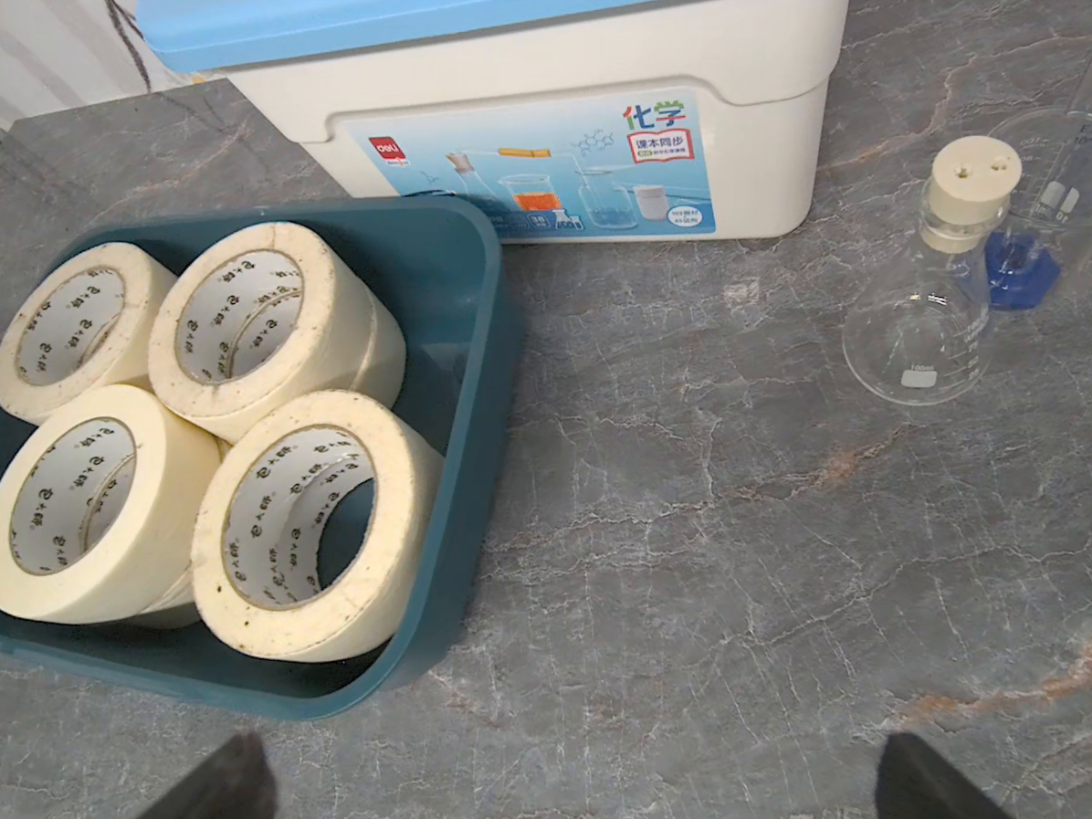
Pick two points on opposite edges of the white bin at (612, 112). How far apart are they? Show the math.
Actual size ≈ 29.6 cm
Edges: (167, 63), (834, 63)
Size in the image = 834 - 167 = 667 px
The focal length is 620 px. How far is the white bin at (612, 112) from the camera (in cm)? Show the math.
Depth = focal length × actual size / size in the image = 620 × 29.6 / 667 = 27.5 cm
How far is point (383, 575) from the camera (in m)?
0.254
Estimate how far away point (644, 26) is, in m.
0.229
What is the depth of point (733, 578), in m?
0.287
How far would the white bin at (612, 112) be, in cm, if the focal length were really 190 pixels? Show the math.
Depth = focal length × actual size / size in the image = 190 × 29.6 / 667 = 8.4 cm
